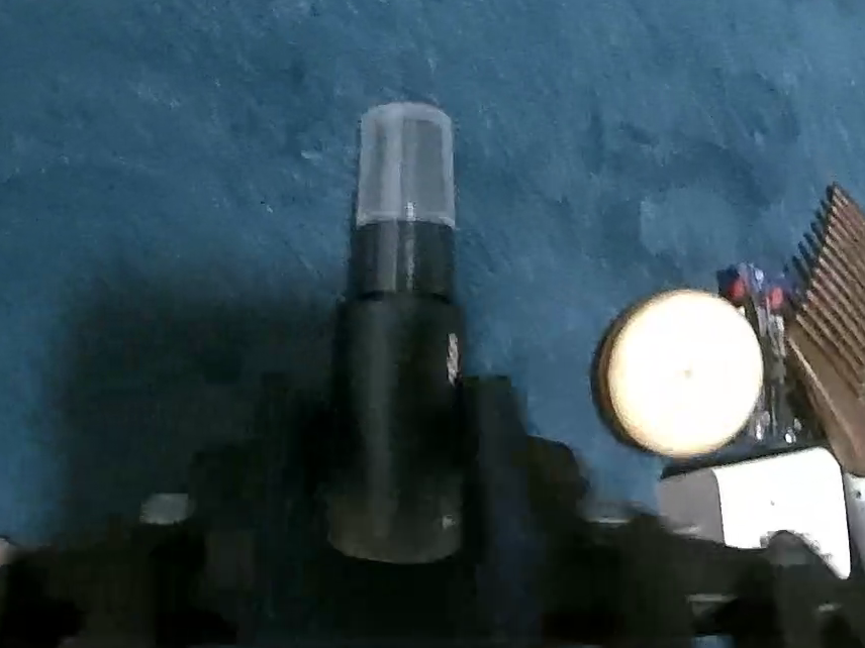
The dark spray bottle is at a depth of 10.8cm.
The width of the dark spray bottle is 2.4cm.
